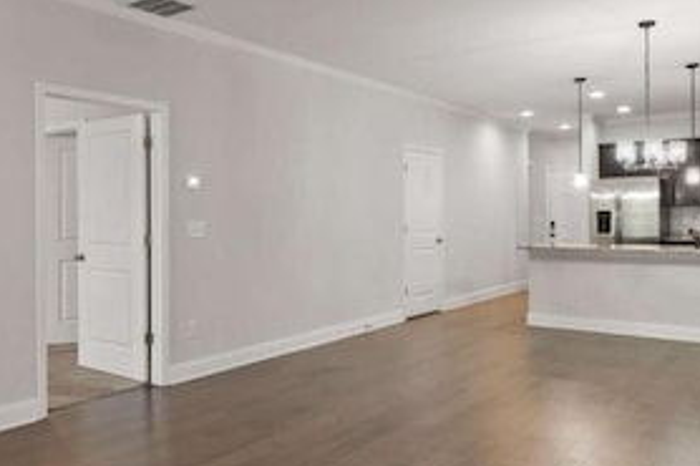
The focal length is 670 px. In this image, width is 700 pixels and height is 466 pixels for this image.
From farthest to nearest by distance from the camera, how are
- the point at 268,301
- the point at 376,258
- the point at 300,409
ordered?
the point at 376,258 → the point at 268,301 → the point at 300,409

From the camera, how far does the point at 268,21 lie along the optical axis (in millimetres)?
5174

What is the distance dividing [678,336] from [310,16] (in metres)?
5.10

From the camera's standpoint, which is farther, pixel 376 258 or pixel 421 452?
pixel 376 258

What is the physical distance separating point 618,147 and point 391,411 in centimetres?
702

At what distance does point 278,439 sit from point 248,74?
3.29 metres

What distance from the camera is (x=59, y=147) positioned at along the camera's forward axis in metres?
6.63

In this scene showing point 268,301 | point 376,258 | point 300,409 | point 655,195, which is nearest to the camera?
point 300,409

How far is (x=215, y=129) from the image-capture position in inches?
220

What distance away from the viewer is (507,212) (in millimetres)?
11008

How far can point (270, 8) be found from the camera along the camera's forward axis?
4869 millimetres

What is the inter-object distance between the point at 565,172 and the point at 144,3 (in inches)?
358

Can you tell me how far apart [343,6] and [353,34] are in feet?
2.40

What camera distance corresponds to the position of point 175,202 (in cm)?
527

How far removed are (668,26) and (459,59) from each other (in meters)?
1.80

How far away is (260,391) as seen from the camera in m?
5.06

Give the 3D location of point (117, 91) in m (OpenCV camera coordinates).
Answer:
(-1.72, -1.03, 4.78)

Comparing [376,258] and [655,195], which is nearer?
[376,258]

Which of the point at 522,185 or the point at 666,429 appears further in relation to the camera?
the point at 522,185

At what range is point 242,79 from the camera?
231 inches

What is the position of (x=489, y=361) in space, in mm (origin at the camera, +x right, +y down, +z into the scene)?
(1226, 1141, 6143)

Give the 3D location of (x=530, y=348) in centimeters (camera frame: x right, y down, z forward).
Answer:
(173, 112, 673)

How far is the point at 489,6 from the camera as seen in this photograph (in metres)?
4.89
